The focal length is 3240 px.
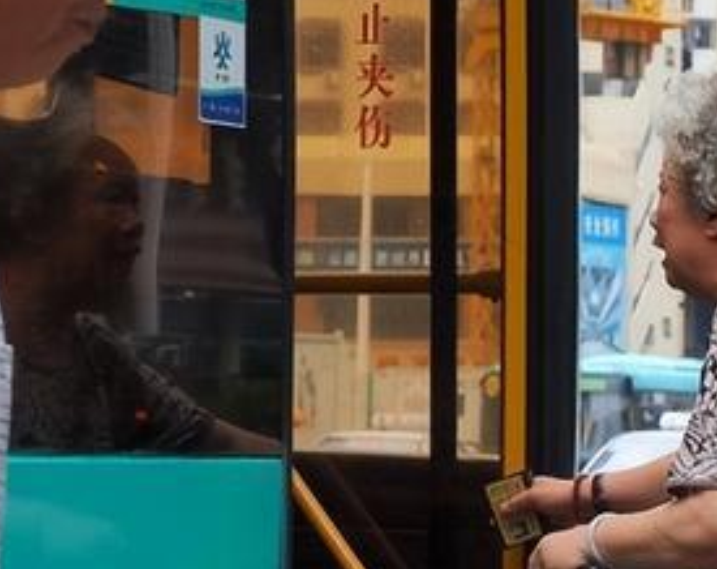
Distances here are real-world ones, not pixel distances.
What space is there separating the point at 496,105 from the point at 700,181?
31.3 inches

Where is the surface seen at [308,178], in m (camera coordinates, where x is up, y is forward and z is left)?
(0.17, 5.35, 0.08)

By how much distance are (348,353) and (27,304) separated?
5.87 ft

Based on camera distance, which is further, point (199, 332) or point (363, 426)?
point (363, 426)

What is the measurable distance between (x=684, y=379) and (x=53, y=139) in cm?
6301

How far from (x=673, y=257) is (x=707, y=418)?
1.10ft

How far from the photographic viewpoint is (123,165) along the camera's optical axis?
3826mm

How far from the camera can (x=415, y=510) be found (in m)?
5.37

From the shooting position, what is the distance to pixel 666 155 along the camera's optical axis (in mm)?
4467

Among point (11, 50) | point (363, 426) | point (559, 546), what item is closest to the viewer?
point (11, 50)

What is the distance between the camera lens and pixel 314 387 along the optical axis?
5390 mm

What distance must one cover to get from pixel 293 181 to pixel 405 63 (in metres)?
1.21

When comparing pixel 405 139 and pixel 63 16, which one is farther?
pixel 405 139

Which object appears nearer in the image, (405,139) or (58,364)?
(58,364)

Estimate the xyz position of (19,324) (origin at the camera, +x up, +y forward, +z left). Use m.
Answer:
(-0.05, 3.65, 0.38)

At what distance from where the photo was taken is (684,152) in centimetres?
441

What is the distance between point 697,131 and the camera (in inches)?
173

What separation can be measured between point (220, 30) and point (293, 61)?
5.3 inches

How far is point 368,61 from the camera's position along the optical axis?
17.4 feet

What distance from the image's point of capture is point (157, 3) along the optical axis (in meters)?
3.88

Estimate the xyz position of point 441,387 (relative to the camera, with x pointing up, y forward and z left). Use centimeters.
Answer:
(-17, 530, -14)

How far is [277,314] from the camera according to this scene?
13.3ft

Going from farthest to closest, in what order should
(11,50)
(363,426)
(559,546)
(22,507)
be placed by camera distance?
(363,426) > (559,546) > (22,507) > (11,50)
